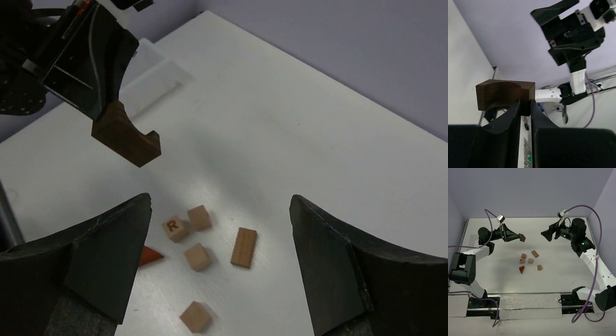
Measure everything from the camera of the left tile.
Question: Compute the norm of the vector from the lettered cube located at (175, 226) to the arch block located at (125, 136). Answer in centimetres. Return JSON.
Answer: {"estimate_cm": 24.7}

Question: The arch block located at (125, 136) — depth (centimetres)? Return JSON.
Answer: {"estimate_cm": 24.5}

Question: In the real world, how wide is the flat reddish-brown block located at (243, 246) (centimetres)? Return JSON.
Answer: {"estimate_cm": 3.1}

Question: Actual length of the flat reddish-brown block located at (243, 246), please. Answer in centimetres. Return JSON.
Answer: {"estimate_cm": 6.0}

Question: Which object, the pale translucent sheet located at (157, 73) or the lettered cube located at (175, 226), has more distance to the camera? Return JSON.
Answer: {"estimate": "pale translucent sheet"}

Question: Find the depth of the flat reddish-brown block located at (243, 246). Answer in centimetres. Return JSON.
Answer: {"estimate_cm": 43.8}

